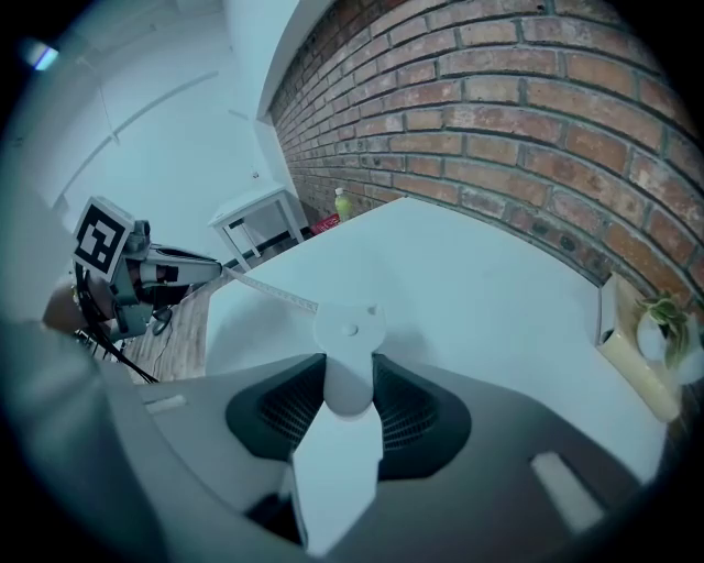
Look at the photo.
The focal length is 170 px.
What depth does the camera see the spot at 352,233 at? [inches] Tell me briefly.
Answer: Roughly 14.6 inches.
I'd like the distance from the camera to the spot at 327,209. [inches] Answer in a sentence.
Answer: It's about 45.6 inches away.
As seen in the photo, which lies farther from the camera: the spot at 311,286 or the spot at 393,166? Tell me briefly.
Answer: The spot at 393,166.
checking depth order, the spot at 251,180 or the spot at 481,197 nearer the camera? Tell me briefly.
Answer: Going with the spot at 481,197.
The spot at 311,286 and the spot at 327,209: distance? [inches] Tell me briefly.
Answer: Around 40.3 inches, point to point.
